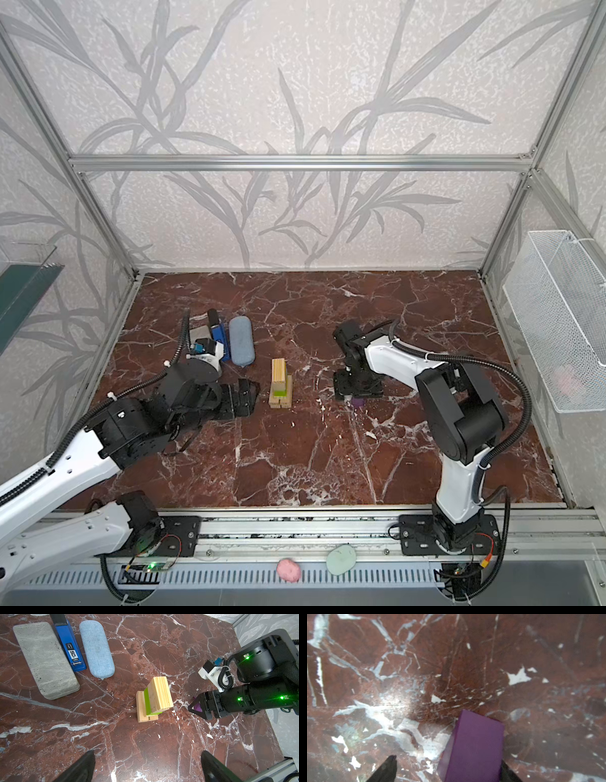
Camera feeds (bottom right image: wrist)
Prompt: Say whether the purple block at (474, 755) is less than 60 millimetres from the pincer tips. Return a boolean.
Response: True

